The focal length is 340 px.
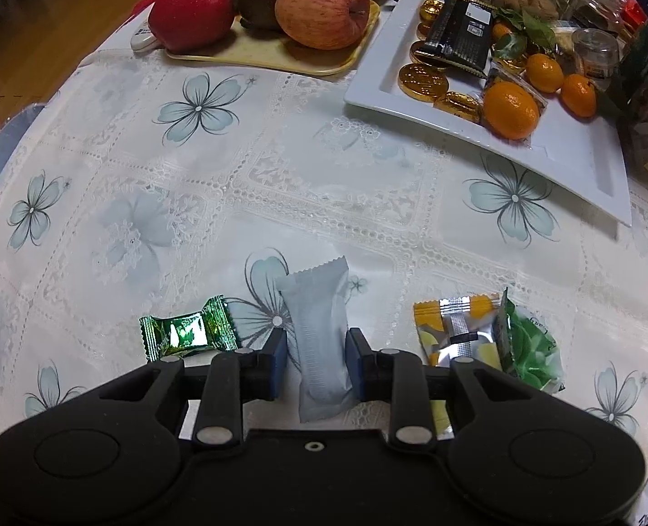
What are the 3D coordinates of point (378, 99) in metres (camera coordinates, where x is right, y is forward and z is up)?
(0.039, 0.214, 0.113)

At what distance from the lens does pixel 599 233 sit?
0.202 meters

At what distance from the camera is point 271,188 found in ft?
0.698

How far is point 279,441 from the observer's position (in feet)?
0.200

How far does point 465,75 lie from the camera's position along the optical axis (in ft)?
0.785

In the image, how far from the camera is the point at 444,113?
0.209m

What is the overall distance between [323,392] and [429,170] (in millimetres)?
156

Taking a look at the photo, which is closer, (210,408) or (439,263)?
(210,408)

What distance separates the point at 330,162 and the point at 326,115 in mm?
42

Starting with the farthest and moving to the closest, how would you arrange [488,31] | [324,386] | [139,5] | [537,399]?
[139,5] → [488,31] → [324,386] → [537,399]

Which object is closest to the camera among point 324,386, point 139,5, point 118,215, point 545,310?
point 324,386

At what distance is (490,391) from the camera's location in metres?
0.079

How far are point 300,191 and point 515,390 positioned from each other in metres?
0.172

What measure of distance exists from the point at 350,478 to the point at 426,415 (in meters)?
0.025

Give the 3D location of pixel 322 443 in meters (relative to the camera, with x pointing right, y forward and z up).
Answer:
(0.000, 0.061, -0.036)

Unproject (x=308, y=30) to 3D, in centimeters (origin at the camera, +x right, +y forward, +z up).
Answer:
(-1.1, 21.5, 17.8)

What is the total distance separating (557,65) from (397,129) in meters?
0.189

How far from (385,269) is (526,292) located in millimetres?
95

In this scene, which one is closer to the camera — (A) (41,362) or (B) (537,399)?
(B) (537,399)

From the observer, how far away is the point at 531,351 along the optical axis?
0.149 meters

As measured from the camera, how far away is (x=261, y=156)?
0.221 m

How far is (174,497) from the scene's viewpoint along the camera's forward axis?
4.2 centimetres

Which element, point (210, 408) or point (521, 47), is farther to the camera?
point (521, 47)
